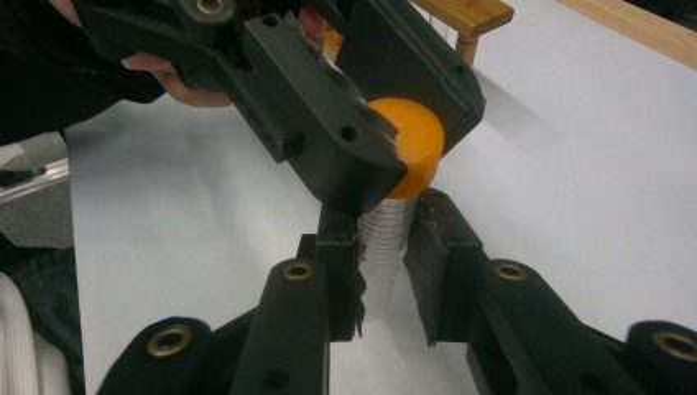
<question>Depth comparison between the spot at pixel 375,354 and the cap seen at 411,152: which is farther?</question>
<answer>The spot at pixel 375,354</answer>
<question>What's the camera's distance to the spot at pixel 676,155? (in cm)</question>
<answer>25.4 centimetres</answer>
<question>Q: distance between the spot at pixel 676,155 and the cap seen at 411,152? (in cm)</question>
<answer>27.6 centimetres</answer>
